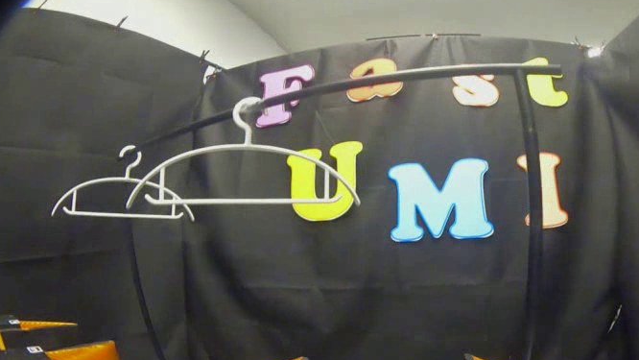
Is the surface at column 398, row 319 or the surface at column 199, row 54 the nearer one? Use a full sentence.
Of the surface at column 398, row 319 and the surface at column 199, row 54, the lower depth value goes to the surface at column 398, row 319.
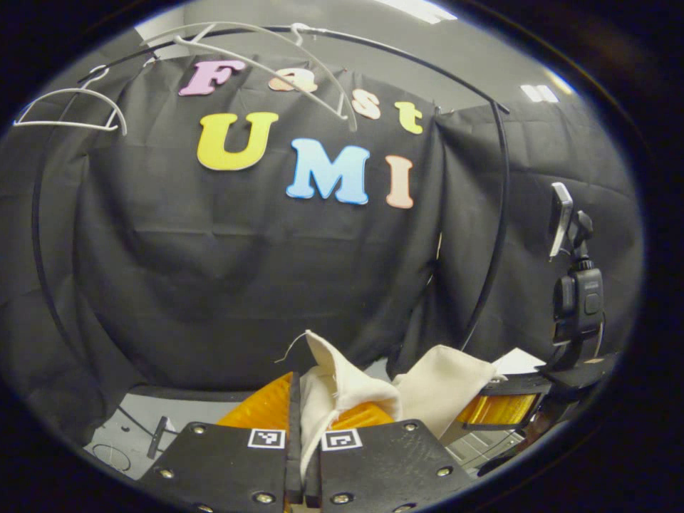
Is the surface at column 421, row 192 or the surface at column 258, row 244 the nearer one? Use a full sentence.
Of the surface at column 421, row 192 and the surface at column 258, row 244, the lower depth value goes to the surface at column 258, row 244.
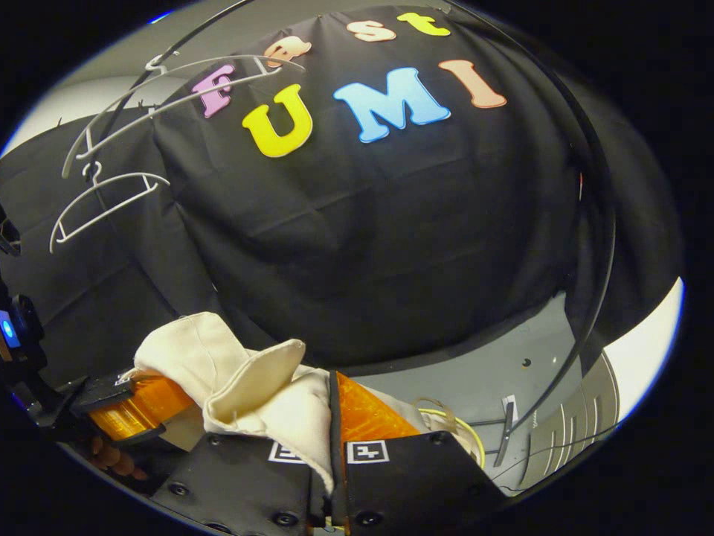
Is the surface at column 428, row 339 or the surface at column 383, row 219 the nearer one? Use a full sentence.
Of the surface at column 428, row 339 and the surface at column 383, row 219, the lower depth value goes to the surface at column 383, row 219.
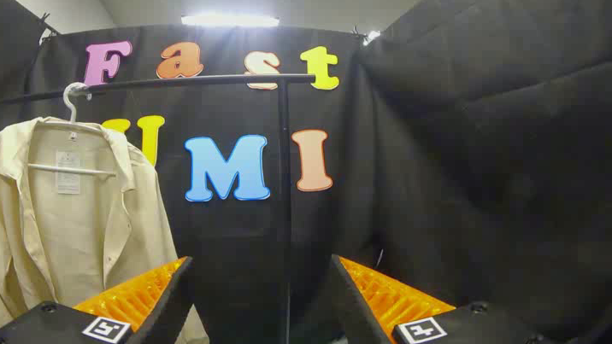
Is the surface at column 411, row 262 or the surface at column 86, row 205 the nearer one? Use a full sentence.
Of the surface at column 411, row 262 and the surface at column 86, row 205, the lower depth value goes to the surface at column 86, row 205.
